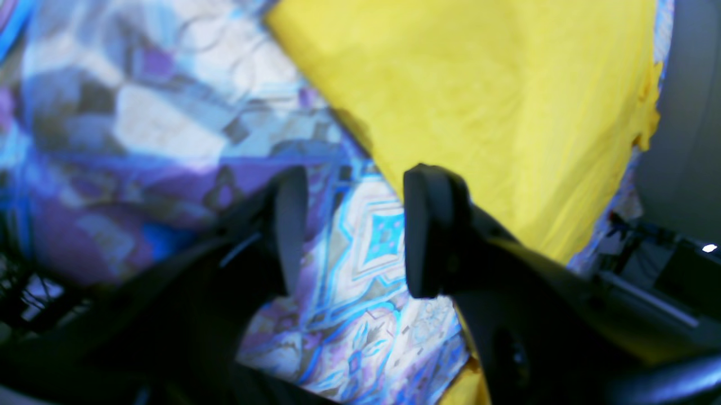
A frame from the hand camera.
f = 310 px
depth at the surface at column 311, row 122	0.115 m
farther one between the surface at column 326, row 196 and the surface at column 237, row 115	The surface at column 326, row 196
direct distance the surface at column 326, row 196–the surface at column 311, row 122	0.031 m
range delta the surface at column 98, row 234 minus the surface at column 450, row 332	-0.169 m
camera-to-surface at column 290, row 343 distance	0.139 m
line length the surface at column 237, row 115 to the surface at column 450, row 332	0.232 m
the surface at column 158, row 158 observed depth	0.087 m
